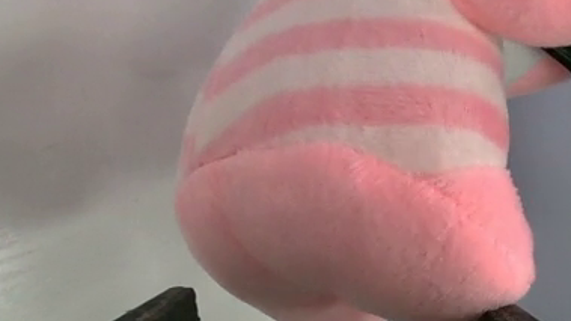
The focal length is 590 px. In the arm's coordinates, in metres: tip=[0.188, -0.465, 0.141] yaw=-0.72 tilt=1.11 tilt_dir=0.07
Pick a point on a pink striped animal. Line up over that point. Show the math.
Pink striped animal: pixel (347, 198)
Spot straight below the gripper: (59, 241)
Gap right in the picture: about -0.022 m (measured in the arm's xy plane; from this camera angle, the point appears right of the landing spot)
Gap up in the picture: about 0.030 m
Picture right, in the arm's axes = (cos(yaw), sin(yaw)) = (cos(-0.72), sin(-0.72)) = (0.752, -0.659)
Picture up, in the arm's axes = (-sin(yaw), cos(yaw)) = (0.659, 0.752)
Move = gap right * picture right + gap up * picture up = -0.022 * (0.752, -0.659) + 0.030 * (0.659, 0.752) = (0.003, 0.037) m
New position = tip + move = (0.188, -0.465) + (0.003, 0.037) = (0.191, -0.428) m
Distance to move = sqrt(0.003^2 + 0.037^2) = 0.037 m
Lined up already (within 0.02 m)? 0.037 >= 0.02, so no
